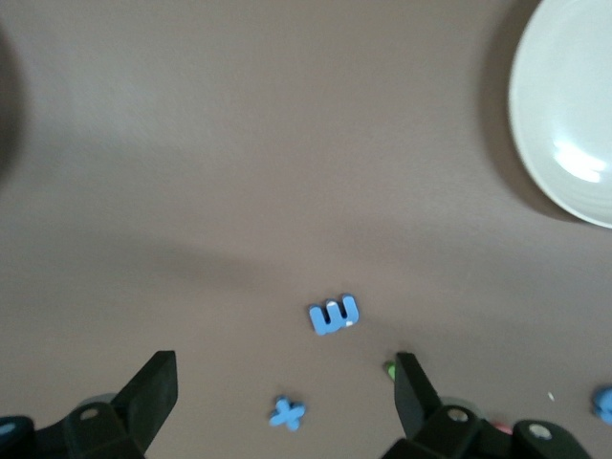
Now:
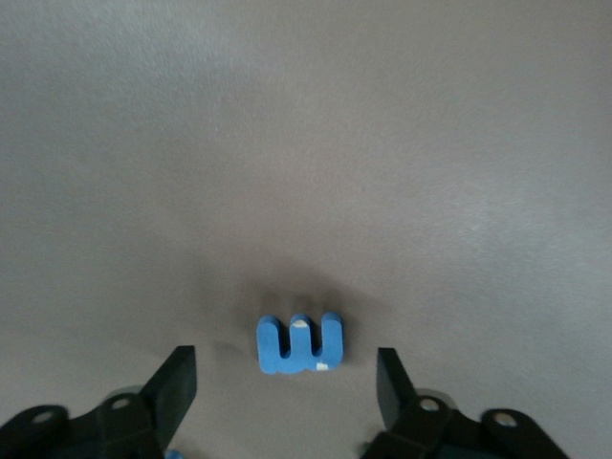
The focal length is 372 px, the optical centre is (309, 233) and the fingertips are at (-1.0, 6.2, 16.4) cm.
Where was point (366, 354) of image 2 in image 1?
[371, 311]
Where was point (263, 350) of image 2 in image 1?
[316, 322]
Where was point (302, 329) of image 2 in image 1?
[333, 306]
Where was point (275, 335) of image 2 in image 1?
[320, 312]
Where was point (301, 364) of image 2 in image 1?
[338, 324]
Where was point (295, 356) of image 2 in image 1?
[333, 321]
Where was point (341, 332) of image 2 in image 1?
[354, 302]
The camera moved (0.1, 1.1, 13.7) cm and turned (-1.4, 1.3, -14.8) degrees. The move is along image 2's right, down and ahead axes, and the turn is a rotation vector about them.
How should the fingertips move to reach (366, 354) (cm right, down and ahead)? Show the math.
Same point in image 1: (371, 311)
Lens distortion: small
With the camera's turn undone = (371, 311) rotated by (1.4, -1.3, 14.8) degrees = (342, 313)
Parallax in y = 313 - 354 = -41 px
Pixels from centre = 313 - 233 = 80 px
Depth = (focal length · move down - pixels from centre · move ahead) / parallax = (372 · 1.1 - 80 · 13.7) / (-41) = (409.2 - 1096) / (-41) = -686.8 / (-41) = 16.8 cm
Right of the camera = (x - centre x) · depth / focal length = (366 - 309) · 16.8 / 372 = 2.6 cm
Down from the camera = (y - centre y) · depth / focal length = (354 - 233) · 16.8 / 372 = 5.5 cm
From the fingertips = (right, down, depth) - fingertips = (2.6, 5.5, 16.8) - (-1.0, 6.2, 16.4) = (3.6, -0.7, 0.4) cm
Would the fingertips close on that exact spot? maybe
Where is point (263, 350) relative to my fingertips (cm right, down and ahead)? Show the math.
Same point in image 1: (316, 322)
Lens distortion: small
With the camera's turn undone = (316, 322) rotated by (1.4, -1.3, 14.8) degrees = (286, 310)
Parallax in y = 310 - 350 = -40 px
Pixels from centre = 310 - 233 = 77 px
Depth = (focal length · move down - pixels from centre · move ahead) / parallax = (372 · 1.1 - 77 · 13.7) / (-40) = (409.2 - 1054.9) / (-40) = -645.7 / (-40) = 16.1 cm
Right of the camera = (x - centre x) · depth / focal length = (263 - 309) · 16.1 / 372 = -2.0 cm
Down from the camera = (y - centre y) · depth / focal length = (350 - 233) · 16.1 / 372 = 5.1 cm
From the fingertips = (right, down, depth) - fingertips = (-2.0, 5.1, 16.1) - (-1.0, 6.2, 16.4) = (-1.0, -1.1, -0.3) cm
Would the fingertips close on that exact spot? maybe
